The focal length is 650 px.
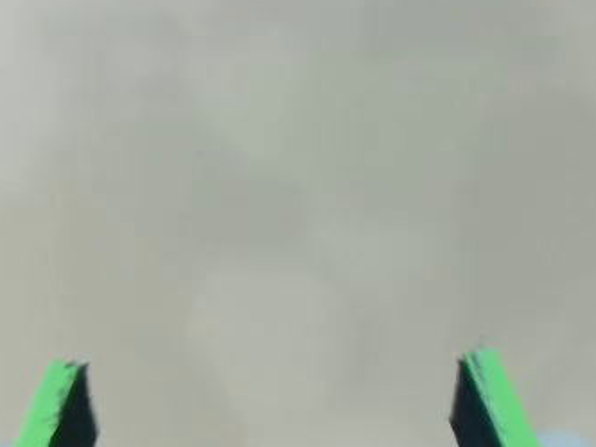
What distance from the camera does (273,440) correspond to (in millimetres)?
333

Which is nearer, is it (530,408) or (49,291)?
(49,291)

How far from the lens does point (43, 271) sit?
327mm

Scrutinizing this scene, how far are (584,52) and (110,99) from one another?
0.986ft

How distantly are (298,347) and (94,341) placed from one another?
0.354 ft

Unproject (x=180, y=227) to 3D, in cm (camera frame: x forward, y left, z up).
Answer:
(34.1, 6.2, -0.2)

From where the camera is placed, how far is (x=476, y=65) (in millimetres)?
379

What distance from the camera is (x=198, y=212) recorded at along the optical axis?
0.34 metres

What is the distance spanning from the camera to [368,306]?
0.35 m

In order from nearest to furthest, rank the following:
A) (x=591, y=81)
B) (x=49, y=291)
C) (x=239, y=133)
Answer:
(x=49, y=291) → (x=239, y=133) → (x=591, y=81)

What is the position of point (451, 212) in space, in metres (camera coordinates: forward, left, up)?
(0.364, -0.087, 0.006)

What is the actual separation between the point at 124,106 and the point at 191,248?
8.7 centimetres

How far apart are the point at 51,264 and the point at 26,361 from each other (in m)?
0.05

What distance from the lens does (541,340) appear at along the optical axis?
36.2cm

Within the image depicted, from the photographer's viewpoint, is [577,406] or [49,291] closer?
[49,291]

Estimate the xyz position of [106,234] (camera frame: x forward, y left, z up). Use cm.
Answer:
(33.5, 10.1, -0.6)

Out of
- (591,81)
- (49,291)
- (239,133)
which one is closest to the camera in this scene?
(49,291)

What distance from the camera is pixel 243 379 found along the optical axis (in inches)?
13.18

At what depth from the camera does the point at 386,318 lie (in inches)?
13.79

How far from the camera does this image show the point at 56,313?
12.81 inches

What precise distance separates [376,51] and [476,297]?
154 millimetres

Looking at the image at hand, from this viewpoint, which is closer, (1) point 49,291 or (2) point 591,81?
(1) point 49,291

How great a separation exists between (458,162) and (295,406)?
165 millimetres
